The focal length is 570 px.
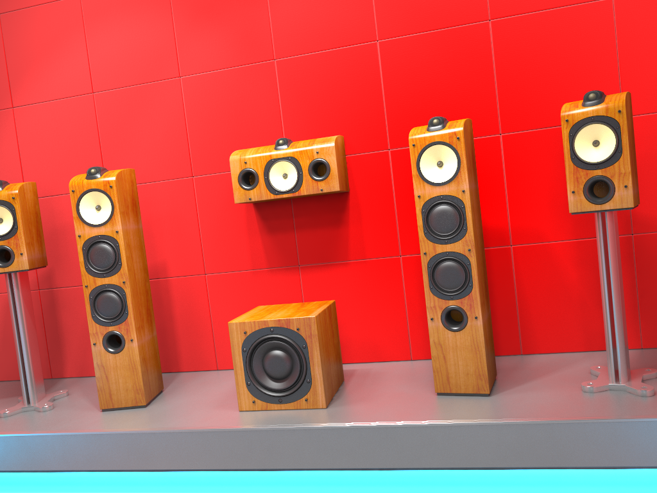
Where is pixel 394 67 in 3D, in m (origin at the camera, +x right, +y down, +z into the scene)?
(0.30, -0.82, 2.61)

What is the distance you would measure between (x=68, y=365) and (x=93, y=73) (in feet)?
5.18

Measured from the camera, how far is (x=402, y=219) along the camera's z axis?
2.66 metres

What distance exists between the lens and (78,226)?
2408mm

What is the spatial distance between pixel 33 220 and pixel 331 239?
1.40 metres

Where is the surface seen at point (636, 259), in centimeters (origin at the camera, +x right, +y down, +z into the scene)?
(133, 6, 245)

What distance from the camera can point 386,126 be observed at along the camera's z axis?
8.67ft

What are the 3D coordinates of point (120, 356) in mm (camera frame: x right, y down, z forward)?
(-890, 470, 2433)

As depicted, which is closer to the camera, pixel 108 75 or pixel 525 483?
pixel 525 483

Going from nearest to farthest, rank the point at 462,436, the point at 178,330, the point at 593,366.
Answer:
the point at 462,436, the point at 593,366, the point at 178,330

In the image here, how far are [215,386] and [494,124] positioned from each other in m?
1.74

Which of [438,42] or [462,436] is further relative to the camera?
[438,42]

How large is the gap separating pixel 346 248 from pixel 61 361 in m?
1.73

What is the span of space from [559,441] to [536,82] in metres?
1.50

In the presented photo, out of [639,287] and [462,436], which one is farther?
[639,287]

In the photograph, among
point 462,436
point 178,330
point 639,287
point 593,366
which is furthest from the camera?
point 178,330

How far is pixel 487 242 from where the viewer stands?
2.58 m

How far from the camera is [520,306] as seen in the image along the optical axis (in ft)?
8.44

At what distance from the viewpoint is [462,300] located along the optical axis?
210 centimetres

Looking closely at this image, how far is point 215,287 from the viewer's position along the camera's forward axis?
290 cm

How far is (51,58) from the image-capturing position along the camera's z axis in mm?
3005

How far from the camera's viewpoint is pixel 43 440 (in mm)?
2263

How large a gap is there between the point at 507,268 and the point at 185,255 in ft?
5.21
